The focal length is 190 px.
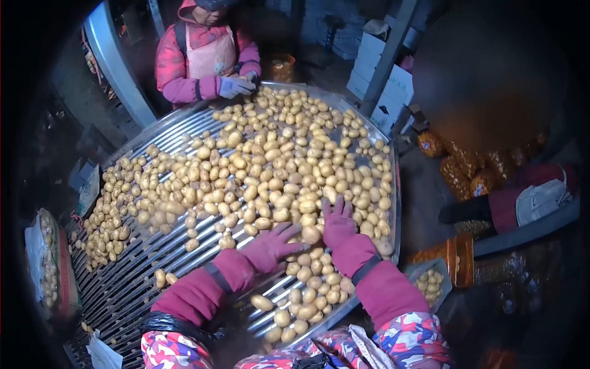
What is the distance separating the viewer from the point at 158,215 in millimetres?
437

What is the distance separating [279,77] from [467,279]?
167.8cm

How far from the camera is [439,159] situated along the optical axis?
151.4 centimetres

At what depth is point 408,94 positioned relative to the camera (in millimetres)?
1085

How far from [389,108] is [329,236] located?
136.6 centimetres

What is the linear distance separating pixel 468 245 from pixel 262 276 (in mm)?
1083

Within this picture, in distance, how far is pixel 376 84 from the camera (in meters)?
1.160

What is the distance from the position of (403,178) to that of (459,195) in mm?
597

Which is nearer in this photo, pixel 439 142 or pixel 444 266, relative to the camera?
pixel 444 266

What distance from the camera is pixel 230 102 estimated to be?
2.126 ft

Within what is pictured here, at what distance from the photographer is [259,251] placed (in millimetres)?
422

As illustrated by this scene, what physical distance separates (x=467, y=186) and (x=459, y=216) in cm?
31.9

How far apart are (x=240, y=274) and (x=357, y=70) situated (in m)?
1.957

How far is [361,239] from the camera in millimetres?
412

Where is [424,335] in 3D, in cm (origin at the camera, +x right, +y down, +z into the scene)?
(17.7, 19.7, 19.4)

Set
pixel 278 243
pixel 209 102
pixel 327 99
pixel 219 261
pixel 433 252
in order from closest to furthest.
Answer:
pixel 219 261 → pixel 278 243 → pixel 209 102 → pixel 327 99 → pixel 433 252

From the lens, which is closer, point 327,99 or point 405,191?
point 327,99

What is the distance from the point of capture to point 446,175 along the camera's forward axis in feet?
4.670

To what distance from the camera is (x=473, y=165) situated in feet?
3.598

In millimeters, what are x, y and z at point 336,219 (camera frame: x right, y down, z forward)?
(78, 37, 497)

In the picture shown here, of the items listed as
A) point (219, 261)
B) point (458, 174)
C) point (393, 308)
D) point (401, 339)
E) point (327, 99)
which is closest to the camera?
point (401, 339)

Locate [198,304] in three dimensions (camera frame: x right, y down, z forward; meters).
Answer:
(-0.194, 0.176, 0.262)

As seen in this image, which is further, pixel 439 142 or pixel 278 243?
pixel 439 142
